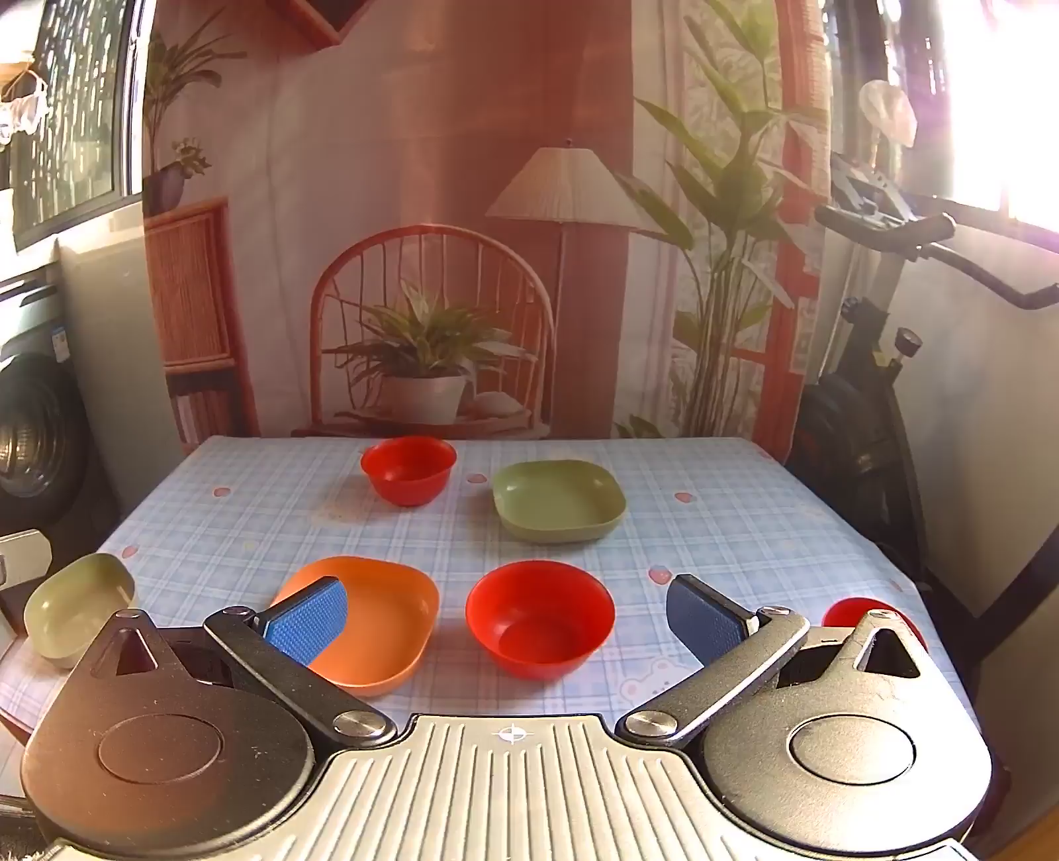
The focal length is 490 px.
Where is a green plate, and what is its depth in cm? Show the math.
Pixel: (560, 501)
Endpoints: (494, 504), (625, 499)
Size in the image = √((625 − 494)² + (504 − 499)²) = 131 px
Actual size ≈ 15.5 cm
Depth = focal length × actual size ÷ size in the image = 490 × 15.5 ÷ 131 = 58.0 cm
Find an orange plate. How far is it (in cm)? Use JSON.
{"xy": [378, 623], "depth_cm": 41.4}
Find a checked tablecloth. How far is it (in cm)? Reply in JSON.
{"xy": [729, 517], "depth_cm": 57.1}
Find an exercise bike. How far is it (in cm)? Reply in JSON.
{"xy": [881, 371], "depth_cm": 72.9}
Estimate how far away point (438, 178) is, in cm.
66.6
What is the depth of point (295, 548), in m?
0.514
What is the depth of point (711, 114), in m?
0.614
